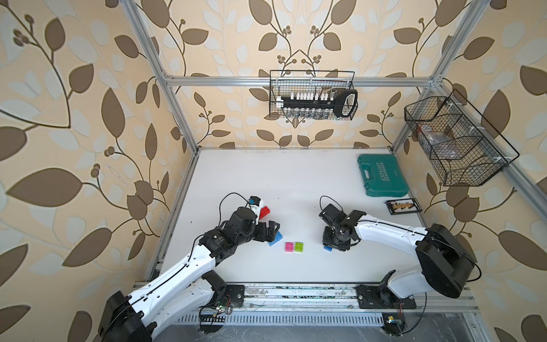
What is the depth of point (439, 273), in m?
0.43
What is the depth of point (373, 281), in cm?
78.8
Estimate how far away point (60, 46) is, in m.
0.52
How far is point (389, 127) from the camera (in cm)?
113.9
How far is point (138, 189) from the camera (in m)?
0.80
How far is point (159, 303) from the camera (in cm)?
43.4
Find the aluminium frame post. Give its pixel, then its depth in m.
(474, 12), 0.723 m
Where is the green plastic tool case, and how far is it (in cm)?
(382, 174), 104.4 cm
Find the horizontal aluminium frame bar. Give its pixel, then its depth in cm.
(165, 82), 93.4 cm
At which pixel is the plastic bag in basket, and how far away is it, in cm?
(443, 146), 71.3 cm
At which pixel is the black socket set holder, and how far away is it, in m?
(341, 103), 0.848 m
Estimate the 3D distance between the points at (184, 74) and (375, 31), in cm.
80.6
